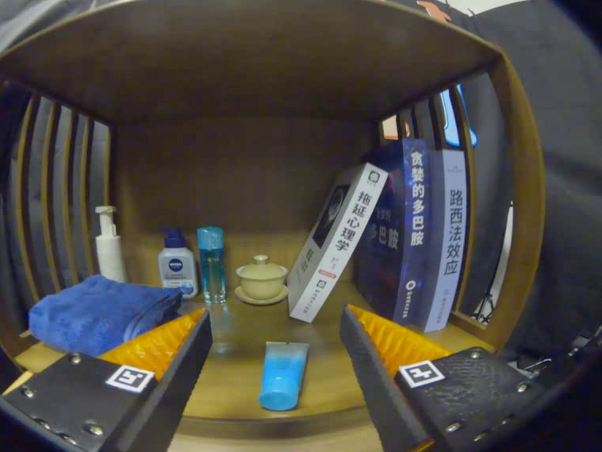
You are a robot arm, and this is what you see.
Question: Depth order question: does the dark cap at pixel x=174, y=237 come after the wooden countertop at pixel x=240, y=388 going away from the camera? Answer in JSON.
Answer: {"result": true}

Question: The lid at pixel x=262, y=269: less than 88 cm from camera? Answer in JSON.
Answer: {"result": true}

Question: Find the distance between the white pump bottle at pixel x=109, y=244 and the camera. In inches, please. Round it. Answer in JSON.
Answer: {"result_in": 14}

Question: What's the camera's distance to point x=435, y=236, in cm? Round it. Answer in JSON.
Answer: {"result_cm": 28}

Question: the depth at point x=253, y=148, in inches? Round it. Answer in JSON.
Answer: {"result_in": 19}

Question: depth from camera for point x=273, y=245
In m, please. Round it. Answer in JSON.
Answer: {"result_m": 0.50}

